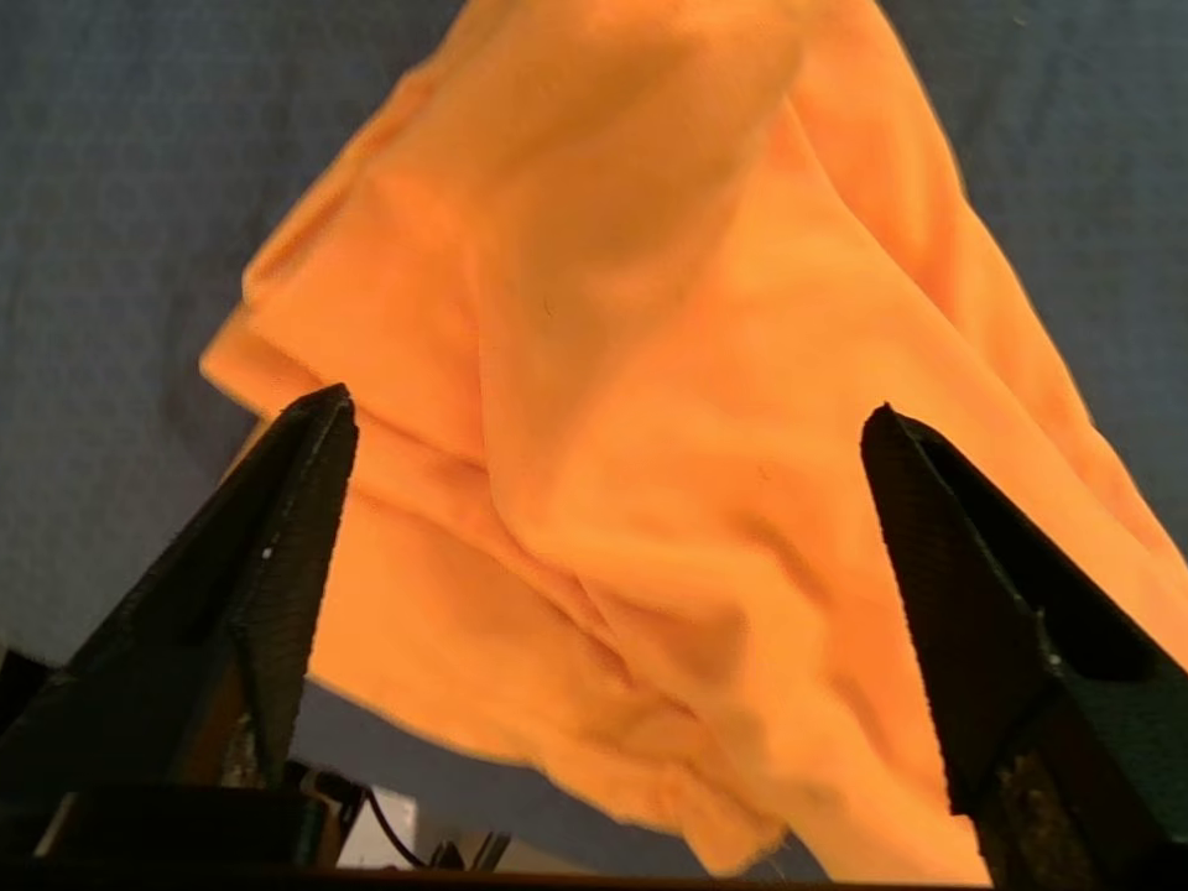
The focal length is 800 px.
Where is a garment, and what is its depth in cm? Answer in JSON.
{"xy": [634, 255], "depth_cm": 14.6}
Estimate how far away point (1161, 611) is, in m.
0.207
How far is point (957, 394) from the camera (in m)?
0.190
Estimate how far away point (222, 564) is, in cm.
8.3
